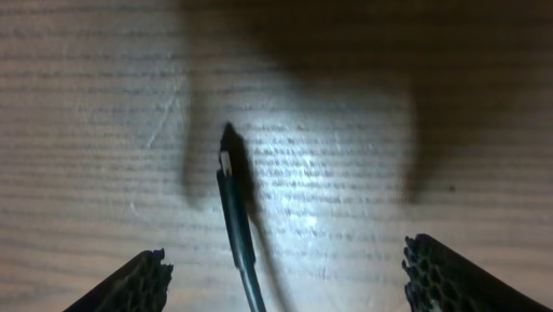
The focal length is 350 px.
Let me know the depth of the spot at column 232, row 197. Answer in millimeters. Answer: Approx. 100 mm
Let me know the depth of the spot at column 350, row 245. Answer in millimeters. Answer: Approx. 114 mm
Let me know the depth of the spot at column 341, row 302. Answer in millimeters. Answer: Approx. 128 mm
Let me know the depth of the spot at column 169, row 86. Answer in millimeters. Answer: Approx. 91 mm
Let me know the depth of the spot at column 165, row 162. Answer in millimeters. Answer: Approx. 103 mm
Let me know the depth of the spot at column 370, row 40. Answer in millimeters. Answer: Approx. 82 mm
